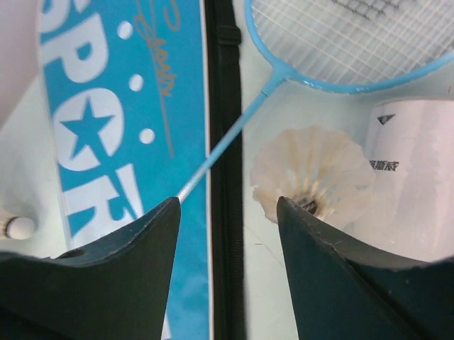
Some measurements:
**Question:** To push the white shuttlecock at [314, 166] off the nearer of the photo's left and right edges, which side of it do I poke, left or right?
**Answer:** Left.

**Question:** If the photo were rotated 360 degrees, which side would the blue racket at [341, 46] end up on, right or left?
**Answer:** Right.

